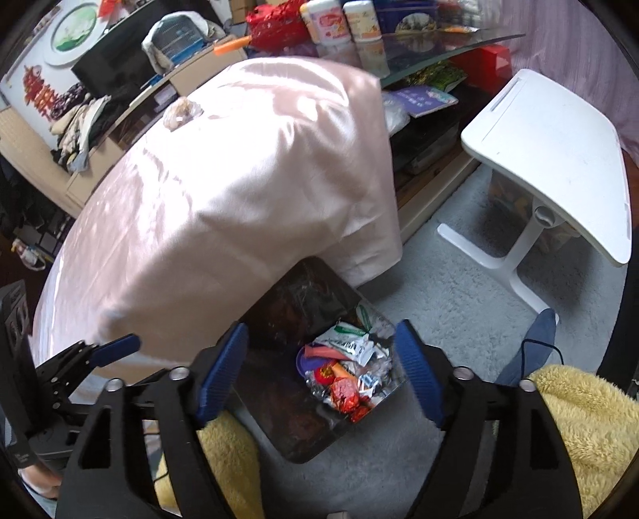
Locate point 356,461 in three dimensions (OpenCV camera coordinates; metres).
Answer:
(0.074, 0.387, 0.358)

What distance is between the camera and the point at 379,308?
0.490m

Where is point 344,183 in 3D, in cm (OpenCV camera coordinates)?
(2.7, -8.1, 23.9)

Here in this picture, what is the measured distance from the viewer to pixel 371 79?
0.196 meters

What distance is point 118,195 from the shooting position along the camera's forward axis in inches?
12.00

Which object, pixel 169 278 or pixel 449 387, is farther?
pixel 169 278

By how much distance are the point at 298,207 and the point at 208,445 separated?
422 millimetres

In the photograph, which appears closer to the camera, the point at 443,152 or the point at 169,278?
the point at 169,278

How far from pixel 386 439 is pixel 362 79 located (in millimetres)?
554

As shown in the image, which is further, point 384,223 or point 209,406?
point 384,223

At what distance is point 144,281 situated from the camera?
0.591 feet

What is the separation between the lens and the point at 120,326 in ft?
0.591

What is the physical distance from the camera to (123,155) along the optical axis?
107.4 cm

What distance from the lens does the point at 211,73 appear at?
1088mm

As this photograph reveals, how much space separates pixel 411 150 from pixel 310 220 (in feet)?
0.838

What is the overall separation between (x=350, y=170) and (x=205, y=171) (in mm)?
142

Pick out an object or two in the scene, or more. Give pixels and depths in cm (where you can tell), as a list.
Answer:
- yellow fleece garment (578, 418)
- dark square trash bin (295, 435)
- white side table (559, 159)
- pink-covered table (239, 179): 18.8 cm

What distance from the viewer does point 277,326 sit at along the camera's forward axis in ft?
1.343
